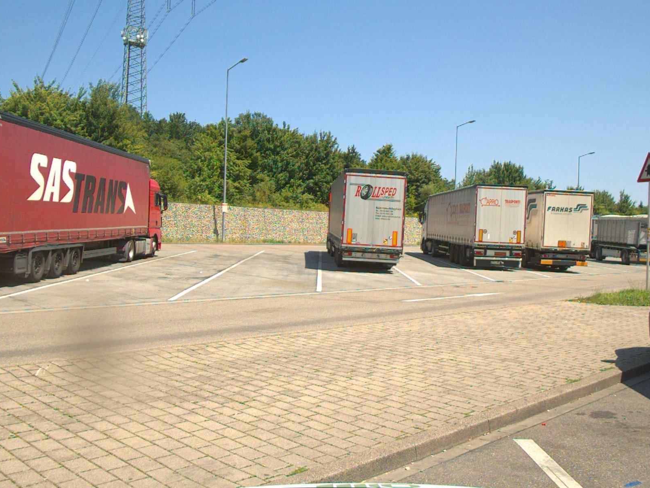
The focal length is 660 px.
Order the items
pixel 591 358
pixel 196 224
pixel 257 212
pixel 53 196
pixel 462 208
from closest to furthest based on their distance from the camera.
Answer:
1. pixel 591 358
2. pixel 53 196
3. pixel 462 208
4. pixel 196 224
5. pixel 257 212

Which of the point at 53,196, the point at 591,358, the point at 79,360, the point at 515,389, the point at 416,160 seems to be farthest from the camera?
the point at 416,160

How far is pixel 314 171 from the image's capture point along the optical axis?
196ft

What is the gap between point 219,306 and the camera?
14.4 meters

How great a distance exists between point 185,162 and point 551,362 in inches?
1869

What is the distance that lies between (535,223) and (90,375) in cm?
3074

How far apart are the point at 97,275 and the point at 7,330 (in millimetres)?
10600

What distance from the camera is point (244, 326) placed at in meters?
10.8

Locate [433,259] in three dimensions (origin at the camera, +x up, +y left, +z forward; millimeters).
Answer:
(-854, -6428, 38701)

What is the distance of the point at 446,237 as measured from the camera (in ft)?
126

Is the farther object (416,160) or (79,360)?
(416,160)

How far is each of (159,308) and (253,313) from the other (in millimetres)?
2271

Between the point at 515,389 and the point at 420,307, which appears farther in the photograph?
the point at 420,307

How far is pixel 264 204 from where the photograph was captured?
53.8 metres

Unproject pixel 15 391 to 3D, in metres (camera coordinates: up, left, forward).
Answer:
(-1.23, 2.71, 5.78)

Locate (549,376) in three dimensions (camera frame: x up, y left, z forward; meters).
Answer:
(-1.37, -2.42, 7.07)

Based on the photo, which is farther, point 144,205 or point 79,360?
point 144,205

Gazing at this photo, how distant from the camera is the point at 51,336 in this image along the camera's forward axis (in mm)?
9636

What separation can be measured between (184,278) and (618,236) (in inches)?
1454

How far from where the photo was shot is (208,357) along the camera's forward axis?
24.5ft

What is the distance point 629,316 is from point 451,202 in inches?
1016

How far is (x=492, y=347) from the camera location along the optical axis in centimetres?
872

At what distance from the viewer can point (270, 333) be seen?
402 inches
